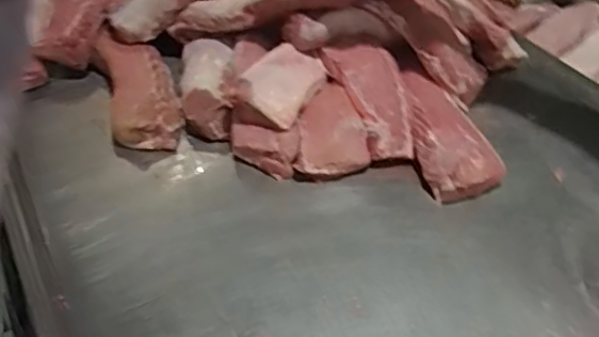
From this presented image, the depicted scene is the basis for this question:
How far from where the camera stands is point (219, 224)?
3.175 ft

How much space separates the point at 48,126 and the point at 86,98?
0.356 feet

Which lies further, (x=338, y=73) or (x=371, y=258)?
(x=338, y=73)

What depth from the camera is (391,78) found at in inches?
45.17

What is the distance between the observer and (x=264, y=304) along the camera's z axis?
862 mm

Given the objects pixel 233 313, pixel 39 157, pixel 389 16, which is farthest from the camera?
pixel 389 16

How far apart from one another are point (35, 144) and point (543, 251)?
858 mm

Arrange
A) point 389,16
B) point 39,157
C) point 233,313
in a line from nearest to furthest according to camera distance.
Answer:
point 233,313 < point 39,157 < point 389,16

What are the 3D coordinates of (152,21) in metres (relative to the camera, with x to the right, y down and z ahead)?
(-0.306, -0.306, 1.268)

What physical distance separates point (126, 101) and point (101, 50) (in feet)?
0.593

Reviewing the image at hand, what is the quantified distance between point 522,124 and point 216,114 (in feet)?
1.961

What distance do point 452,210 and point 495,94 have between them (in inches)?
15.22

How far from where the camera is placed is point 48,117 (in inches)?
44.87

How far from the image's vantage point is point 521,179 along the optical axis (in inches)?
42.62

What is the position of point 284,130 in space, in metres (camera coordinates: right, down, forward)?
(-0.027, -0.066, 1.064)

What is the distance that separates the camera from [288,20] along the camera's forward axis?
3.826 ft

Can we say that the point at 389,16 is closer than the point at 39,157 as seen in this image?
No

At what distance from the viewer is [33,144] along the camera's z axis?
1.055 m

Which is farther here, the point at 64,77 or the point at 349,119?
the point at 64,77

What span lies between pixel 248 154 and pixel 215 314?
31.9 cm

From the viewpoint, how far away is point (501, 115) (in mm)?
1209

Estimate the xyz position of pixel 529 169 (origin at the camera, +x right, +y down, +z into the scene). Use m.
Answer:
(0.416, 0.001, 1.101)

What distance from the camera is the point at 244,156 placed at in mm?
1072
